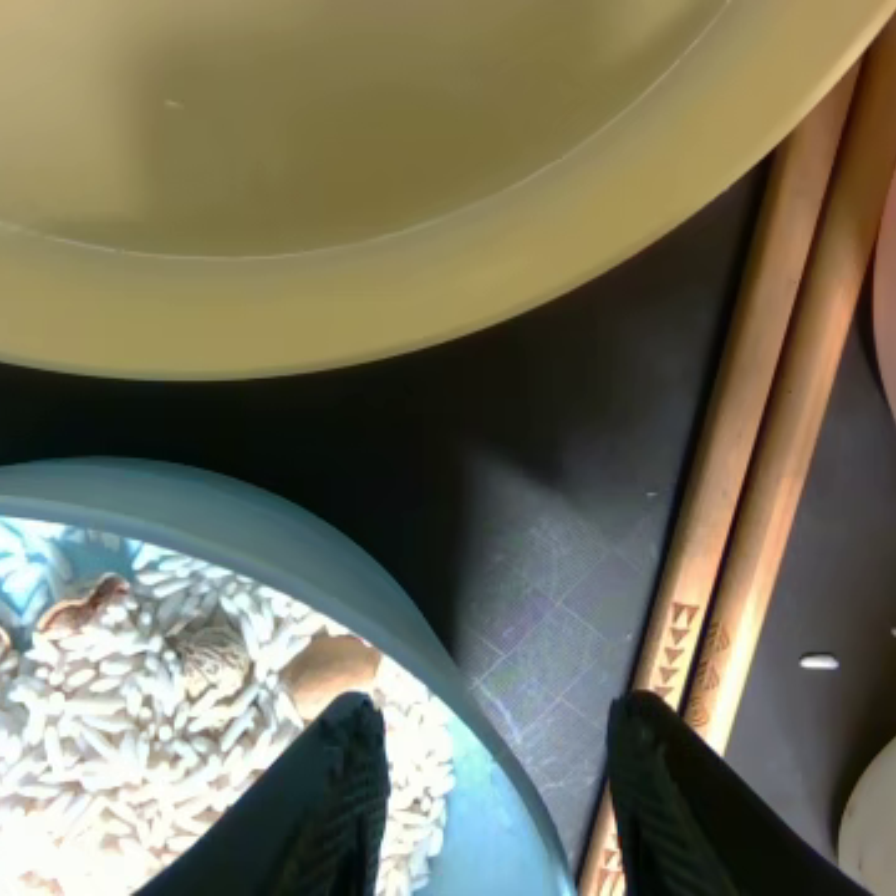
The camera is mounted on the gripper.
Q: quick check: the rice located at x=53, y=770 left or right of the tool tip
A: left
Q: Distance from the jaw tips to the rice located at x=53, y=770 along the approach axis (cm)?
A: 0.7 centimeters
